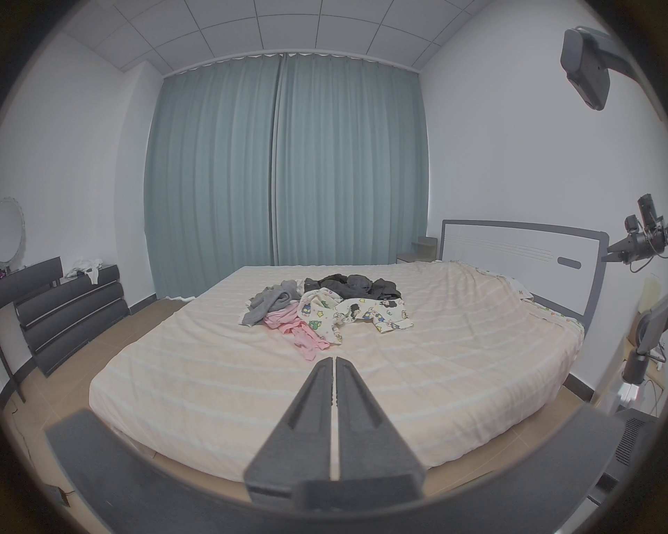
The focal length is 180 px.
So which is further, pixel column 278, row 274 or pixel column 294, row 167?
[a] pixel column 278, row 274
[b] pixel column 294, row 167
[b]
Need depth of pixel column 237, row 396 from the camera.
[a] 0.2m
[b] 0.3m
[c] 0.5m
[b]
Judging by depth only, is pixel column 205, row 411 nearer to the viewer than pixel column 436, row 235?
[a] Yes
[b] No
[a]
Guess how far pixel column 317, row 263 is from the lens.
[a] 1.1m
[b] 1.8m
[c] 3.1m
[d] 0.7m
[b]
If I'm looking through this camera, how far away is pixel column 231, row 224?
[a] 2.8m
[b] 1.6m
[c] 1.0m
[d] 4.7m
[b]
